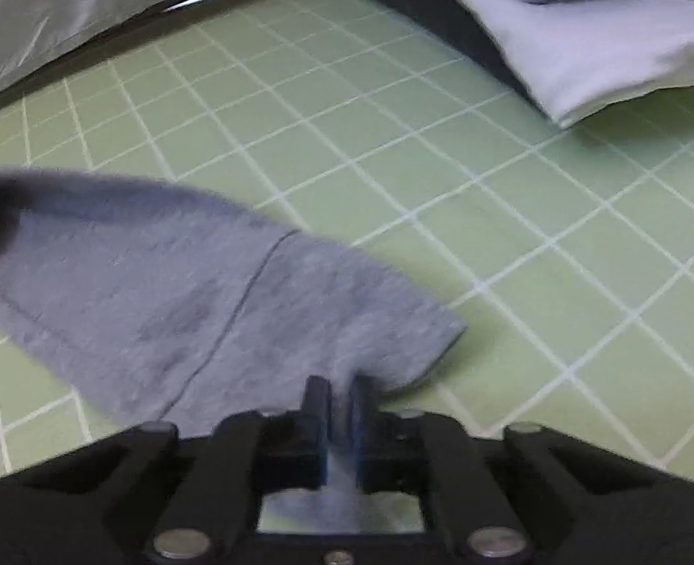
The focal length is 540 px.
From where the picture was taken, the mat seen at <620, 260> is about 20.0 centimeters away.
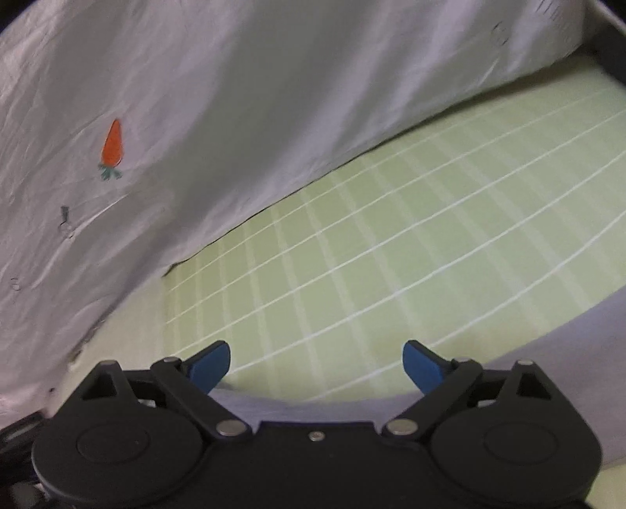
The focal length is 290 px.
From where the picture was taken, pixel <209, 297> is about 30.2 centimeters away.
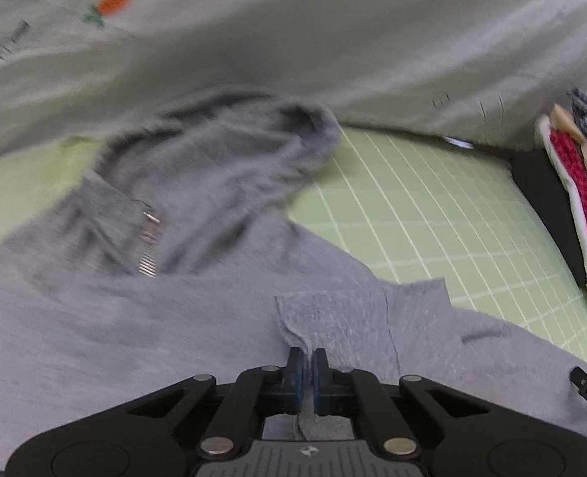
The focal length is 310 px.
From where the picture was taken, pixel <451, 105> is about 38.3 centimeters away.
